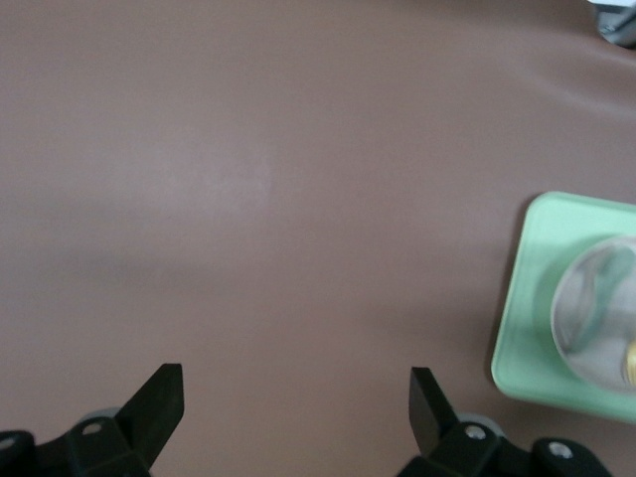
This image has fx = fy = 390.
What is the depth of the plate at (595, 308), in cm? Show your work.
Real size ≈ 17.3 cm
Opposite edges: (593, 246), (593, 386)
Size in pixels = 386 - 246 = 140 px
Depth = focal length · real size / size in pixels = 390 · 17.3 / 140 = 48.2 cm
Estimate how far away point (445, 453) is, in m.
0.10
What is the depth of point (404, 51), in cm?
49.1
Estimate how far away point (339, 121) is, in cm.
50.1
